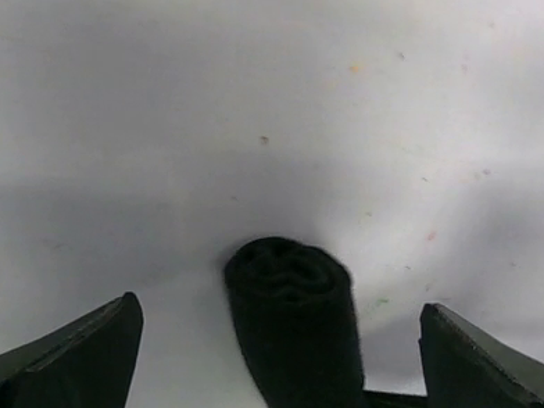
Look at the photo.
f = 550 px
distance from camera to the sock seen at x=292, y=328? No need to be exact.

0.19 meters

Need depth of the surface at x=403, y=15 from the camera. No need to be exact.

0.21 meters

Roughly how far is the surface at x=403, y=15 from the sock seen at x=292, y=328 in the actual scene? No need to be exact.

0.12 meters

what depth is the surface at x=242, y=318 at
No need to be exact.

0.20 meters

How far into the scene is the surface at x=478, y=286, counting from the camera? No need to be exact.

0.29 meters

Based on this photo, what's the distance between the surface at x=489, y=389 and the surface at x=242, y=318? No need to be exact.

0.11 meters

